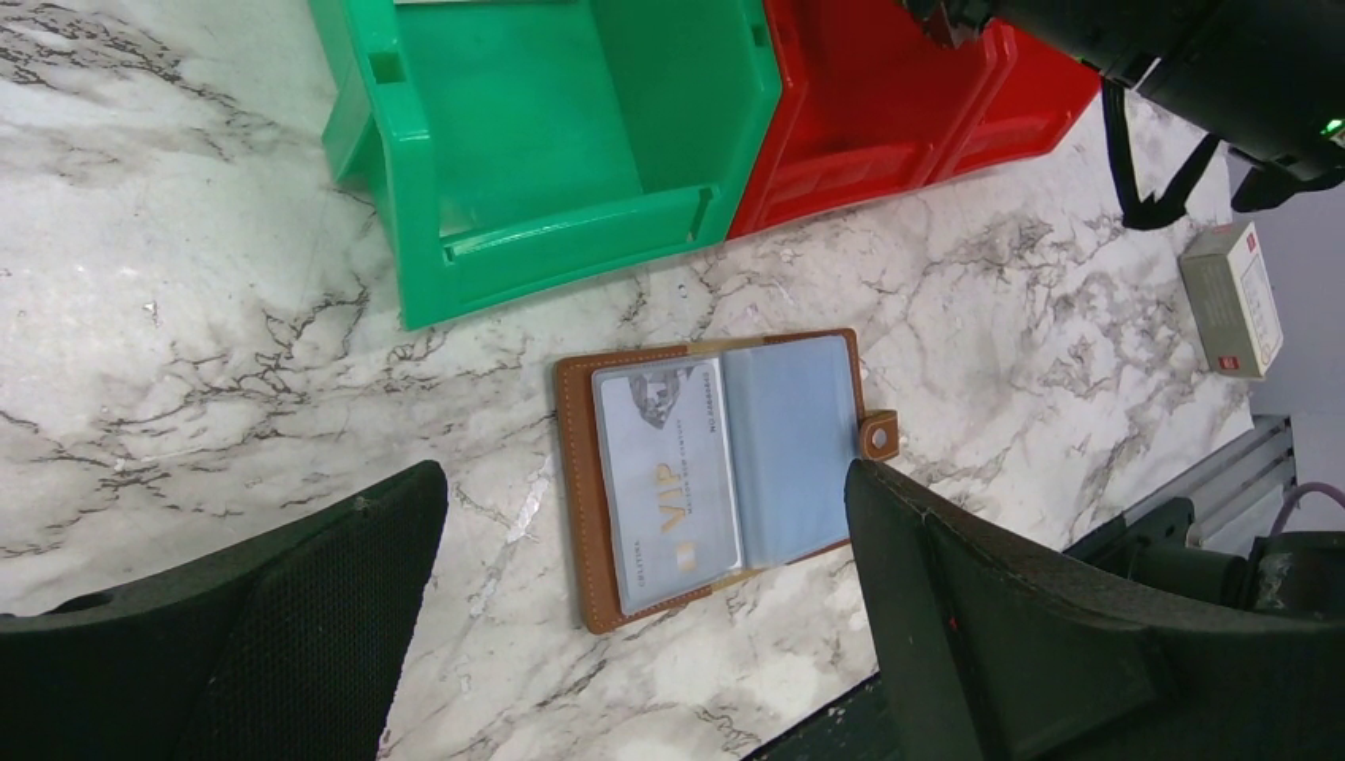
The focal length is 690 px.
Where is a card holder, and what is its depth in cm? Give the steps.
Location: (800, 427)
Edges: (718, 342), (745, 578)
Size in pixels = sqrt((745 - 718)^2 + (578 - 342)^2) = 238 px
Actual size ≈ 10.1 cm
Distance = focal length * actual size / size in pixels = 690 * 10.1 / 238 = 29.3 cm
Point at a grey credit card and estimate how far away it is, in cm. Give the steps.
Location: (660, 400)
Edges: (655, 364), (681, 594)
Size in pixels = sqrt((681 - 655)^2 + (594 - 364)^2) = 231 px
Actual size ≈ 9.2 cm
Distance = focal length * actual size / size in pixels = 690 * 9.2 / 231 = 27.5 cm
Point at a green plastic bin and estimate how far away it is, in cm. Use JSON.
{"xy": [547, 126], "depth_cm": 25.1}
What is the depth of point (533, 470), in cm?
25.1
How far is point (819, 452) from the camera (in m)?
0.305
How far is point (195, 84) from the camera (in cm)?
19.6
